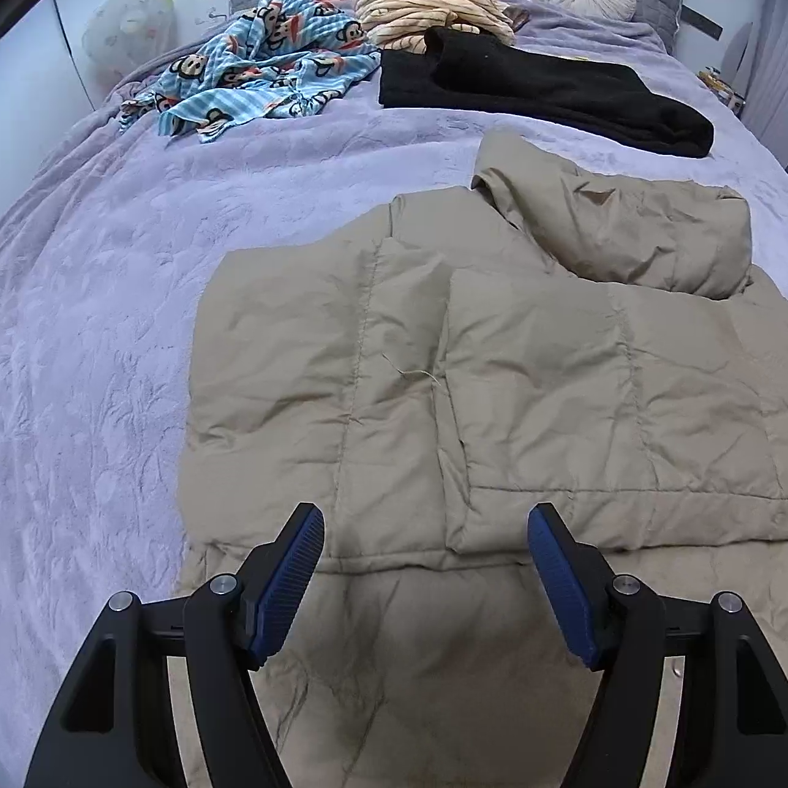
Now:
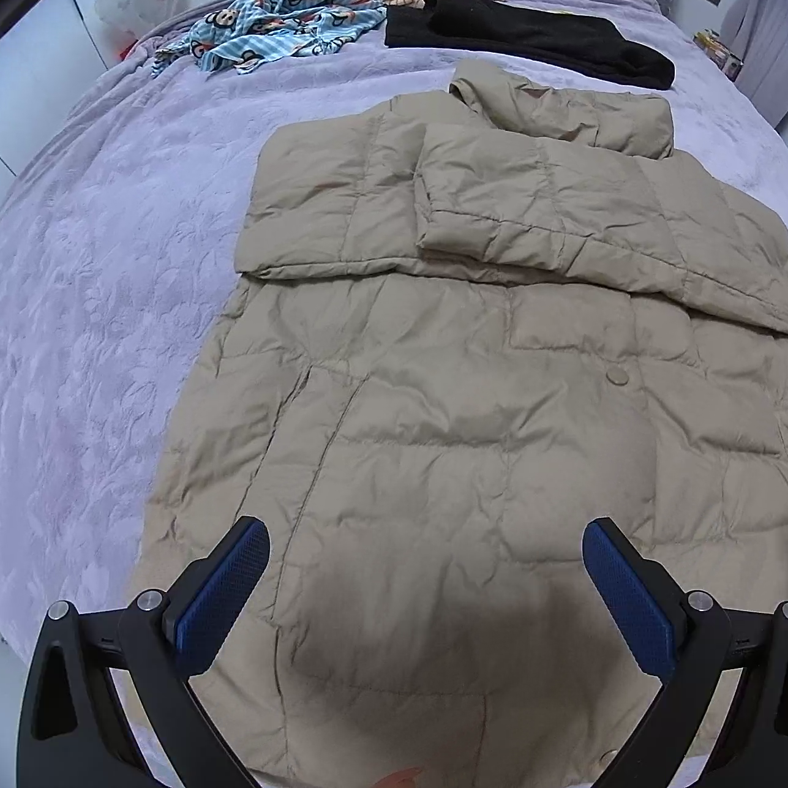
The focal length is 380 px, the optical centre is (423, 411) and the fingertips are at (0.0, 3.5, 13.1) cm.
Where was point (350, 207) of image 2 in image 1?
[337, 448]
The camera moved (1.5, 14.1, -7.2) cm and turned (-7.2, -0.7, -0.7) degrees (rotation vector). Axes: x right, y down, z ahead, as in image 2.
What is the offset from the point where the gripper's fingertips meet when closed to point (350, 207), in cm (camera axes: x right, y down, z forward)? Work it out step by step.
In image 1: (337, 448)
Lens distortion: too large to triangulate
Depth by eye: about 24.1 cm
Right of the camera: about -5.2 cm
Down from the camera: about -14.6 cm
Offset = (right, down, depth) - fingertips = (-5.2, -14.6, 24.1) - (0.0, 3.5, 13.1) = (-5.2, -18.1, 11.0) cm
Between the fingers? no
